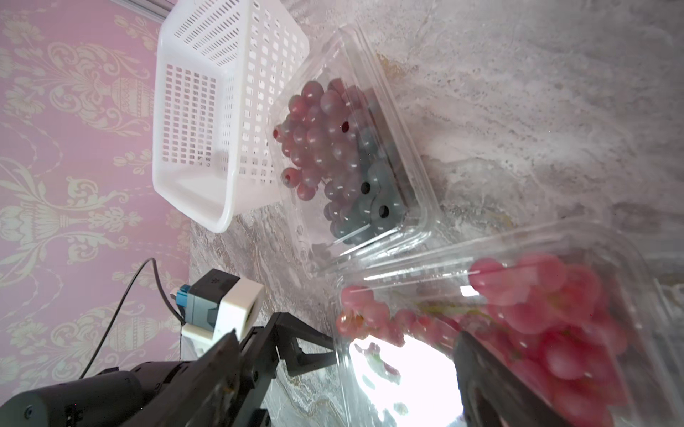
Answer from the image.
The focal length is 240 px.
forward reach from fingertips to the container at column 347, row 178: 10.9 cm
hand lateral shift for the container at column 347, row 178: Right: 0.3 cm
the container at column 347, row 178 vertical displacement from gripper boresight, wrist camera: Up: 2.6 cm
